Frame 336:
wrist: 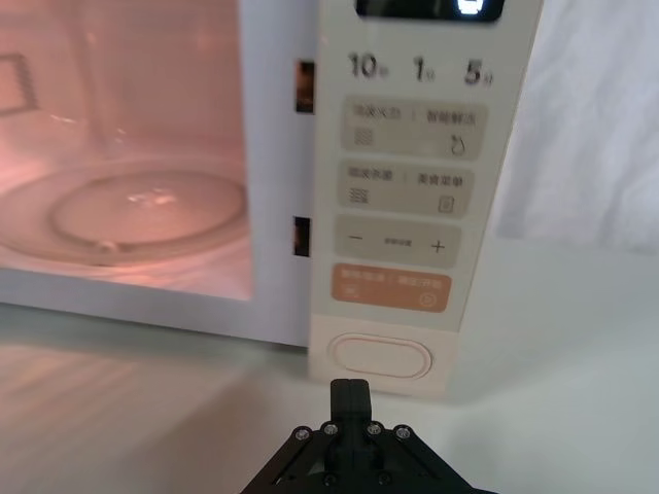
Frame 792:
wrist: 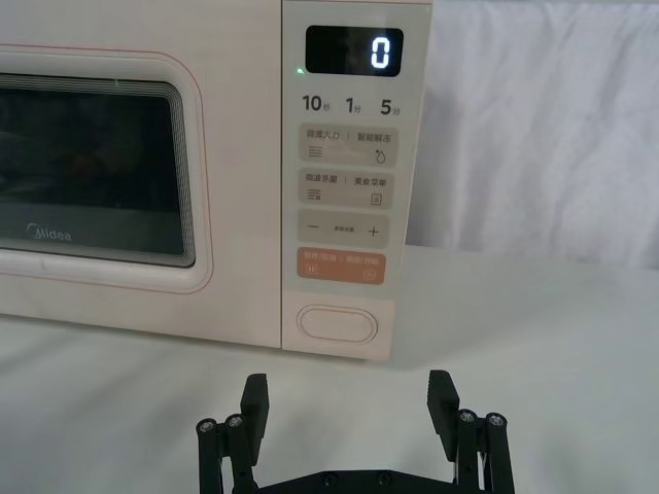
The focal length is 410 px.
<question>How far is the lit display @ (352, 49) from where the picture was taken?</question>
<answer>Roughly 0.220 m.</answer>
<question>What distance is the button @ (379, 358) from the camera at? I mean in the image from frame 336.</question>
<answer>Roughly 0.228 m.</answer>
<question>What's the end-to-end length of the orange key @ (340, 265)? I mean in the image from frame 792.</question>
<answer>Roughly 0.058 m.</answer>
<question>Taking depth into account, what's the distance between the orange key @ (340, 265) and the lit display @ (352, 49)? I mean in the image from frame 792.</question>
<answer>Roughly 0.130 m.</answer>
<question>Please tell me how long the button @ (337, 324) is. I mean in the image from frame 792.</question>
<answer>Roughly 0.057 m.</answer>
